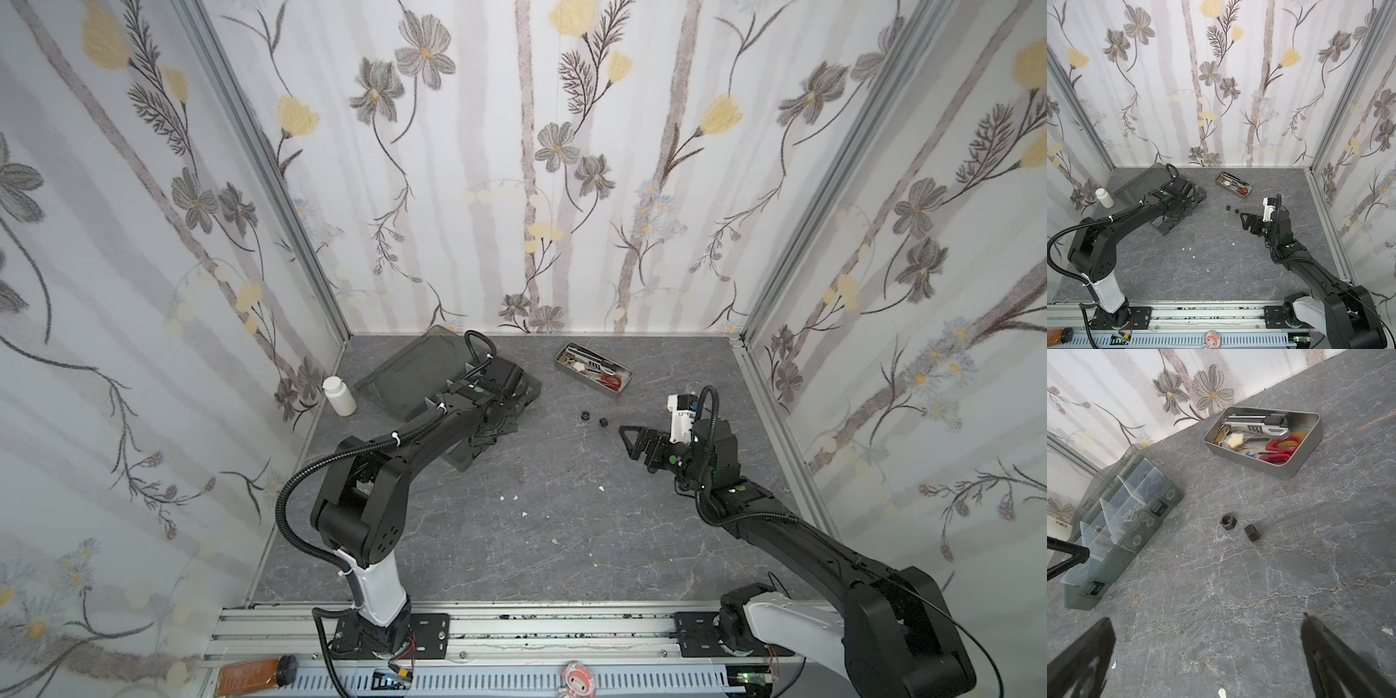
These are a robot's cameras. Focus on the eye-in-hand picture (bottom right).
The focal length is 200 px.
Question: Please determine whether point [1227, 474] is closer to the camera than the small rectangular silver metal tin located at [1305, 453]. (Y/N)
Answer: N

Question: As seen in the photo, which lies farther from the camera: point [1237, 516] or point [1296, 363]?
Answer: point [1296, 363]

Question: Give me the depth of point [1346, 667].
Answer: approximately 0.071 meters

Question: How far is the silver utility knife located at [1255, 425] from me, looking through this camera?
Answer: approximately 0.335 meters

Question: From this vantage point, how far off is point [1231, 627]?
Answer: approximately 0.236 meters

